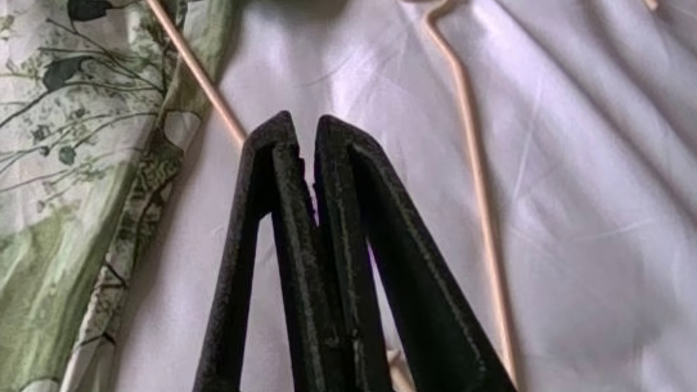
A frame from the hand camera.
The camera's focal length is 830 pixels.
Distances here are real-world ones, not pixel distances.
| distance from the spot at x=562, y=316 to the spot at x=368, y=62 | 13.7 cm |
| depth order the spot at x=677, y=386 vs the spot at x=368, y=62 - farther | The spot at x=368, y=62 |
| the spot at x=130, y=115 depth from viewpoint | 32.7 cm |
